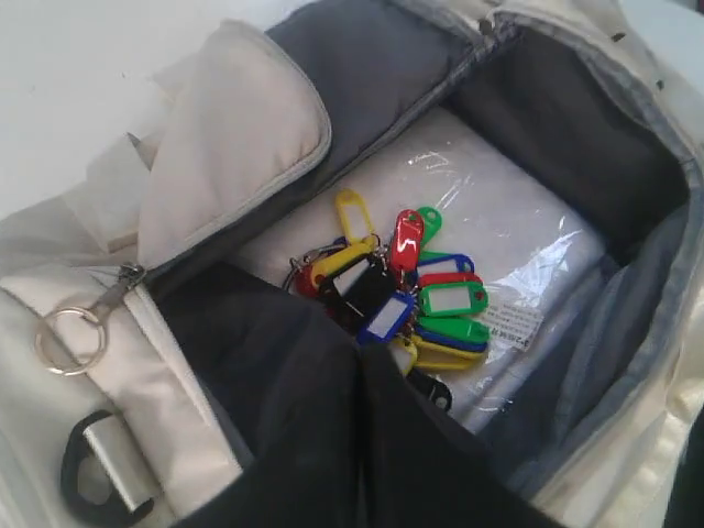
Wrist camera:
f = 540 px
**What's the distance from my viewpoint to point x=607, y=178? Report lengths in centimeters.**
38 cm

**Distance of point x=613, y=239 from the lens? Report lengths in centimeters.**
38 cm

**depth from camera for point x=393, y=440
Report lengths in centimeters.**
8 cm

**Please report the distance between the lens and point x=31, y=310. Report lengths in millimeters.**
248 mm

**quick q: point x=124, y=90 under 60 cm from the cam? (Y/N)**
Y

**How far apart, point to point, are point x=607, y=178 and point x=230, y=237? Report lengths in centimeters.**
26 cm

